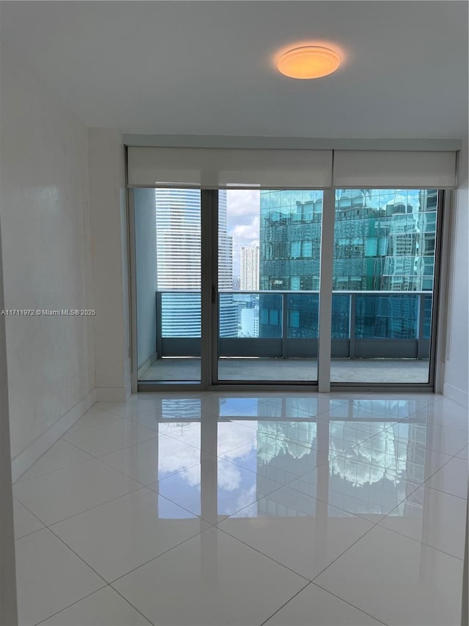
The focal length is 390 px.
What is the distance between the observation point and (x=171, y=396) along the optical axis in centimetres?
396

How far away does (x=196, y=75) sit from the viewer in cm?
251

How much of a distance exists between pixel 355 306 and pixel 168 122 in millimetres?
3184

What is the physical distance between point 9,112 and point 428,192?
3.88m

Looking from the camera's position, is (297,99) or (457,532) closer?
(457,532)

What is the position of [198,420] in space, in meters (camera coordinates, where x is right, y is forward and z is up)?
(-0.30, 3.23, -0.89)

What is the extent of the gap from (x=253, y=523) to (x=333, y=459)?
0.88 m

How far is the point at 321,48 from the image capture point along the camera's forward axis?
7.18ft

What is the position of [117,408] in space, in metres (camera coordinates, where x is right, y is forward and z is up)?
(-1.06, 3.55, -0.86)

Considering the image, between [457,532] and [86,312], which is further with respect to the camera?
[86,312]

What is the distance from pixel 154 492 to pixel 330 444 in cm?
129

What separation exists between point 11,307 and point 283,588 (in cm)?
197

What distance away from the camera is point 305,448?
271 centimetres

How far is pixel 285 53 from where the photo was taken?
2.24 meters

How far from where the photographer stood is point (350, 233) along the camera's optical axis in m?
4.40

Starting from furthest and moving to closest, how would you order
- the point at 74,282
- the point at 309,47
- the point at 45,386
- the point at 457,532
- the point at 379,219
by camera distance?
1. the point at 379,219
2. the point at 74,282
3. the point at 45,386
4. the point at 309,47
5. the point at 457,532

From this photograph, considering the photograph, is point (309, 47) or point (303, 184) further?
point (303, 184)

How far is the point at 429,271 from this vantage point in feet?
14.8

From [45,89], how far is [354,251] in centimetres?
331

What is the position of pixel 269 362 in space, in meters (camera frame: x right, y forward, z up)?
(0.41, 4.62, -0.58)

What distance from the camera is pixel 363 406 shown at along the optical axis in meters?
3.67

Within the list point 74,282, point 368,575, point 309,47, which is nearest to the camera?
point 368,575

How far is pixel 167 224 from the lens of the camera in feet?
13.4
